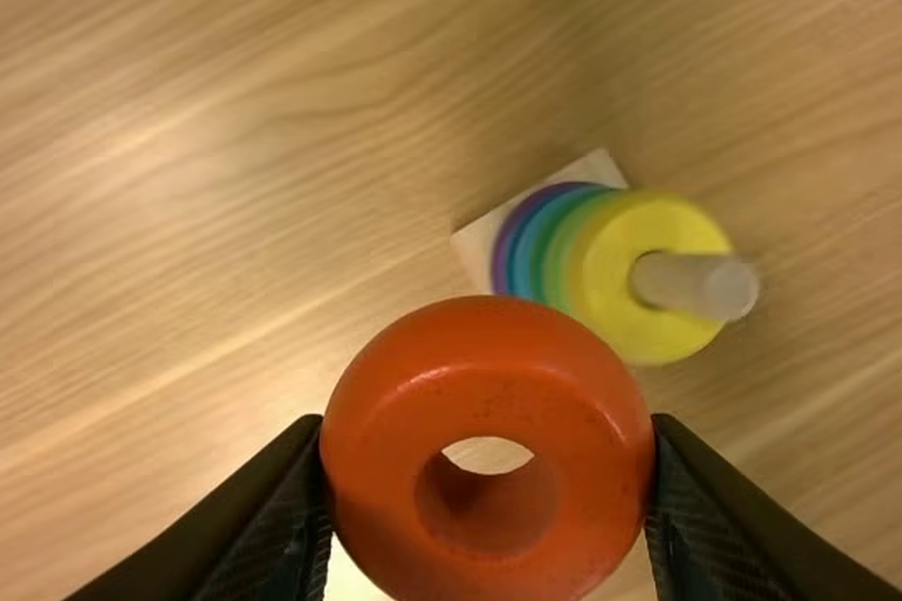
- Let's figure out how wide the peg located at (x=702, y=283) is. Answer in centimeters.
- 1.5 centimetres
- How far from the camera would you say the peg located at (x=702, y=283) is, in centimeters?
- 15.2 centimetres
